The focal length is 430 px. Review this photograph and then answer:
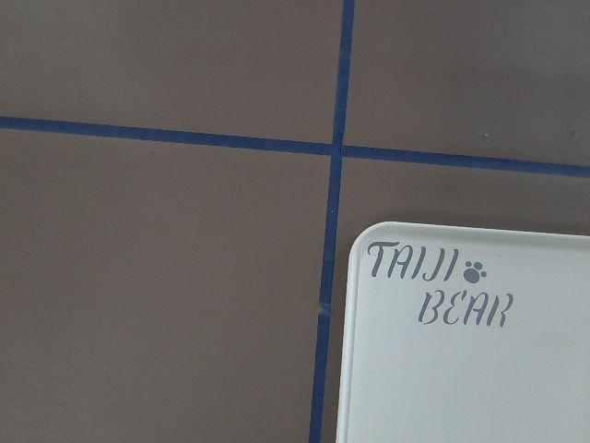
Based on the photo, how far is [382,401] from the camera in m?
0.366

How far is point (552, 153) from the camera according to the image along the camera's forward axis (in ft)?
1.223

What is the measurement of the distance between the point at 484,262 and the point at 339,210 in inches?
5.22

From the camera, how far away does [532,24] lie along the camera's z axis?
0.371 metres

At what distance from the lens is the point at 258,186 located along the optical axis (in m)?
0.364

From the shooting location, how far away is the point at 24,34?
1.168 feet

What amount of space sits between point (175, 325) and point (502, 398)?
288mm

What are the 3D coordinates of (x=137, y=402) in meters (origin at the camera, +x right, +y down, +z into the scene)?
(-0.133, 0.151, 0.362)

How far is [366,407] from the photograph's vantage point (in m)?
0.366

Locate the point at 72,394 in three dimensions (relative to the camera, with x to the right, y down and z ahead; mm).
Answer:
(-188, 143, 360)

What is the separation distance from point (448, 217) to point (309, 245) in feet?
0.402

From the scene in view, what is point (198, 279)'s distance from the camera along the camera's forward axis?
0.363 metres

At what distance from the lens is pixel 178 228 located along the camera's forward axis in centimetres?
36.2

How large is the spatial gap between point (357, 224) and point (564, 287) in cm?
18.9

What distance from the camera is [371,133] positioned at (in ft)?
1.204

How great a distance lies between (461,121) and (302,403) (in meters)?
0.278

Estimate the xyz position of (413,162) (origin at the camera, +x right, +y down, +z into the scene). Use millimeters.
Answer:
(101, -52, 368)

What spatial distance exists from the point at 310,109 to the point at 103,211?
19.4 centimetres
